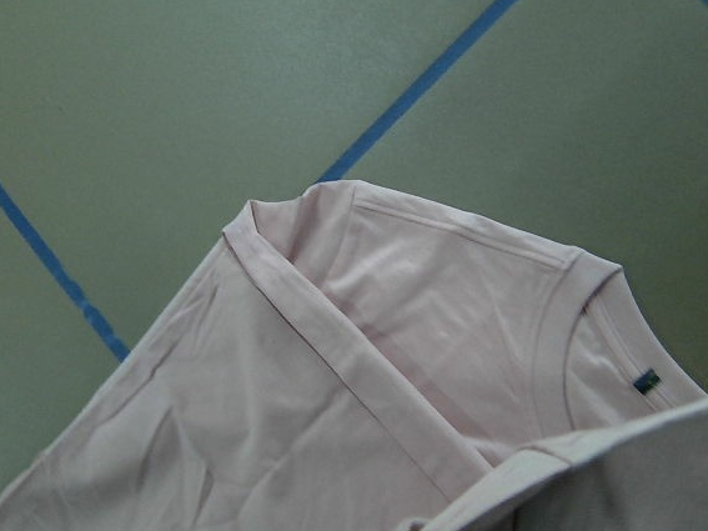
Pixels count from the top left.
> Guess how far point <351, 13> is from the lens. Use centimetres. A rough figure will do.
approximately 37 cm
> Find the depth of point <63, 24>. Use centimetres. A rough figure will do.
approximately 43 cm
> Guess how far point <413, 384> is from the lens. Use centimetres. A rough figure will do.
approximately 32 cm
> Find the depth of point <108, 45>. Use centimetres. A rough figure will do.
approximately 41 cm
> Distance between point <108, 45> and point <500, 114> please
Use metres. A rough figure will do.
approximately 0.28 m
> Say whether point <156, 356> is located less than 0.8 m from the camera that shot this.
yep
